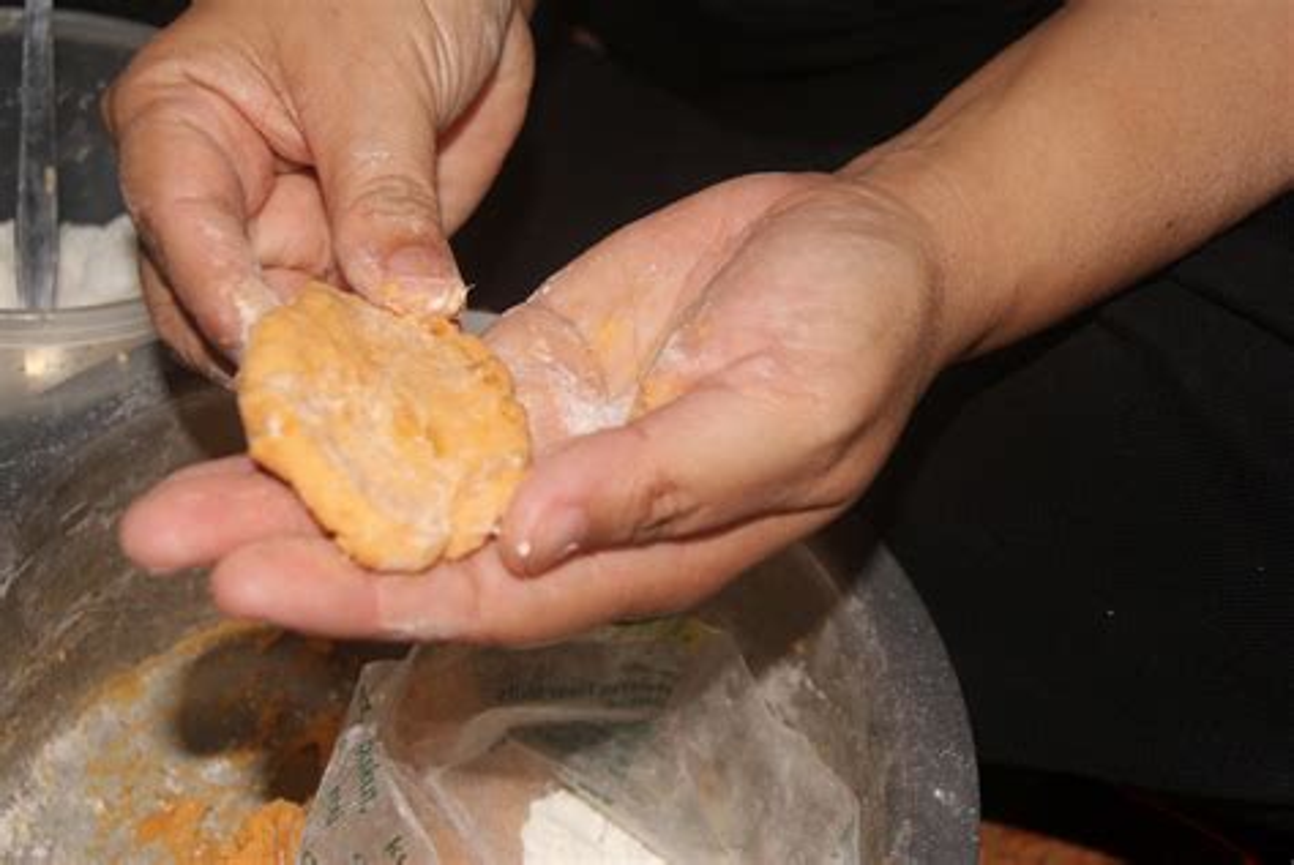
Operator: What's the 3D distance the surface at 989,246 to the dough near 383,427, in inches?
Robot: 6.1 in
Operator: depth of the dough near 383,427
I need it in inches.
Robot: 19.5 in
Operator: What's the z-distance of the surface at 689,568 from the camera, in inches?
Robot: 19.8 in
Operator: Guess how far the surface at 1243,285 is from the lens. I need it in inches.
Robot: 23.8 in
